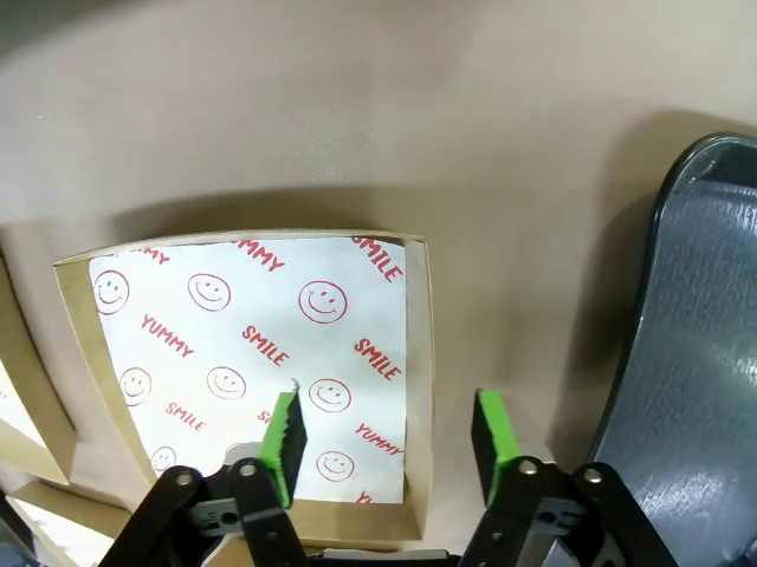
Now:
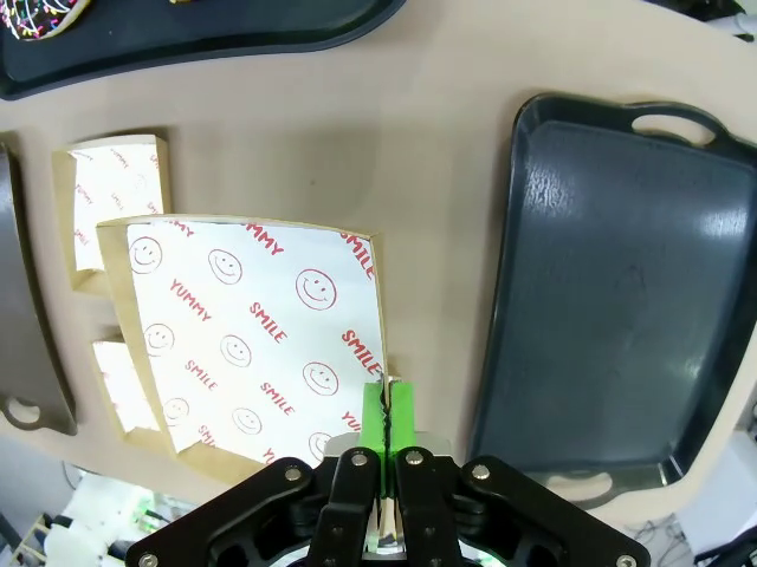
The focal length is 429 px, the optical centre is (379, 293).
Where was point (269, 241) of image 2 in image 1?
moved
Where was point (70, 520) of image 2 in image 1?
out of view
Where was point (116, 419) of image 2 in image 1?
[69, 559]
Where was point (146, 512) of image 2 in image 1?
out of view
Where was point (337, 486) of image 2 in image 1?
on the gripper
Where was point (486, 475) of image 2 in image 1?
on the gripper
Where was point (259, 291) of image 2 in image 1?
moved
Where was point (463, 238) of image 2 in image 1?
[519, 403]
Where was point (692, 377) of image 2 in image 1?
out of view
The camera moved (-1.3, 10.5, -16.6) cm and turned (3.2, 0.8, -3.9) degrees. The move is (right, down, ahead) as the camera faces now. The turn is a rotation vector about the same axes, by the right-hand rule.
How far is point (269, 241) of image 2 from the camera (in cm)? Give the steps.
In image 1: it moved, so can't triangulate
Depth by eye ≈ 14.3 cm
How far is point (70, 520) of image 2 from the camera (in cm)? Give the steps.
In image 1: out of view, so can't triangulate
Depth by eye ≈ 55.4 cm
